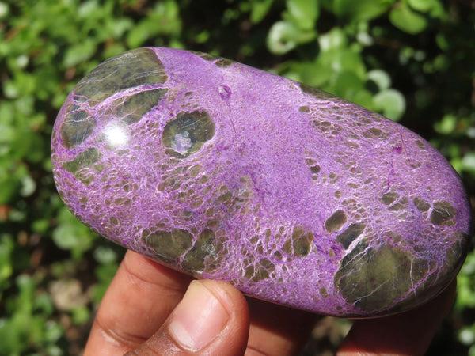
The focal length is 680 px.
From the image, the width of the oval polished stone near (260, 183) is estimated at five centimetres.
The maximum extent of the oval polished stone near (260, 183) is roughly nine centimetres.
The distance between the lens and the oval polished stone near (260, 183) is fifteen centimetres.
